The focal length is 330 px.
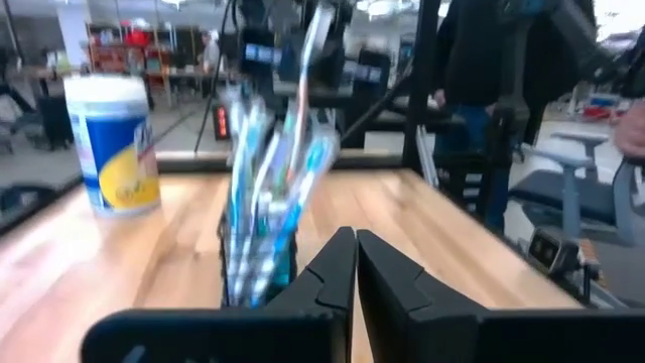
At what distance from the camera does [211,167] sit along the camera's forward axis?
84.2cm

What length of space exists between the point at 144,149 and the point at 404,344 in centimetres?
61.0

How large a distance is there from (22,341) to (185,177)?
49.0 cm

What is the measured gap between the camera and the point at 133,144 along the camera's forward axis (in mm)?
543

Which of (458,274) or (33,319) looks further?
(458,274)

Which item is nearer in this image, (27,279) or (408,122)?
(27,279)

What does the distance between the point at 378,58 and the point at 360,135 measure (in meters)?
0.522

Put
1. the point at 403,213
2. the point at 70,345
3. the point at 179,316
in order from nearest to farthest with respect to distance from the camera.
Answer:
the point at 179,316
the point at 70,345
the point at 403,213

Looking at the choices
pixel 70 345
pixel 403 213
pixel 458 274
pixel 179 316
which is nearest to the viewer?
pixel 179 316

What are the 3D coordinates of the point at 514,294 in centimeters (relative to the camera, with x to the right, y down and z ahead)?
(25.5, 14.8, 43.5)

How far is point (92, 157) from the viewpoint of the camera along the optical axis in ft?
1.731

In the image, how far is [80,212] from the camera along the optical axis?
58.1 cm

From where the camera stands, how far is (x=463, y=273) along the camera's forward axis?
1.550 ft

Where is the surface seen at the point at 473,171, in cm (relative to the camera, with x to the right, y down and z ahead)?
(44.3, -4.0, 97.5)

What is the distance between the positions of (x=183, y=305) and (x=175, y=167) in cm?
52.7

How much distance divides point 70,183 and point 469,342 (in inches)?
32.50

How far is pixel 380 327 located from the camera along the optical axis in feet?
0.254

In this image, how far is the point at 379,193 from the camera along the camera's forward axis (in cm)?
76.1

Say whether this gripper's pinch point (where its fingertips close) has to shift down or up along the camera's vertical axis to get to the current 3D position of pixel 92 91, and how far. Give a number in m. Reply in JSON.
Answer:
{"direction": "up", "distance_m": 0.163}

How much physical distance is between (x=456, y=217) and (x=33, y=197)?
810mm

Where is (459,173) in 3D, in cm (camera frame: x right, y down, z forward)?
(39.6, -3.3, 96.3)

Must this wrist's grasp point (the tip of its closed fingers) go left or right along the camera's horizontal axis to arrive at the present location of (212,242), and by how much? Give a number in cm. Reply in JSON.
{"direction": "left", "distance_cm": 18.9}

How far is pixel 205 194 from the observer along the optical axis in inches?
27.43

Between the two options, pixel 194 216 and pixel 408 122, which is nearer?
pixel 194 216

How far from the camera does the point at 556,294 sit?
44.0cm

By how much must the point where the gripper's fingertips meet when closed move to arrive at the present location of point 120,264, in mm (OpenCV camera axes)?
(-293, 91, 337)

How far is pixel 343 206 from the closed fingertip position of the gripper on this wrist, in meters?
0.571
